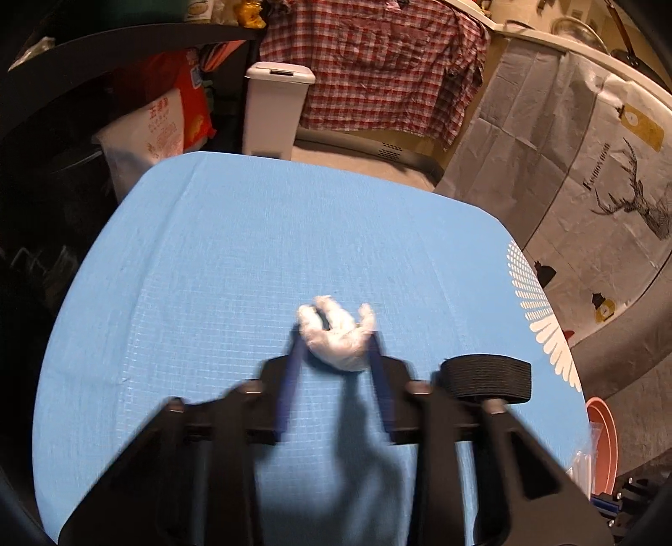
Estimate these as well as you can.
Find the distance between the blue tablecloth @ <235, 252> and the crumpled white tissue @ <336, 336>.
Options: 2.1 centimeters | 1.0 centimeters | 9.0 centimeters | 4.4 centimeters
9.0 centimeters

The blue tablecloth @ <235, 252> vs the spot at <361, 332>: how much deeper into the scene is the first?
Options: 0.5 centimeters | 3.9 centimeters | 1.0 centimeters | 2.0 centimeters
3.9 centimeters

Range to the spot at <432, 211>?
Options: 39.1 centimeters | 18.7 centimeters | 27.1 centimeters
27.1 centimeters

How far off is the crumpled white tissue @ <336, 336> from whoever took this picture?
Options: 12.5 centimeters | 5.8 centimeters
12.5 centimeters

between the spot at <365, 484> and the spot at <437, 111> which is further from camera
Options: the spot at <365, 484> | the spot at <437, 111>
the spot at <437, 111>

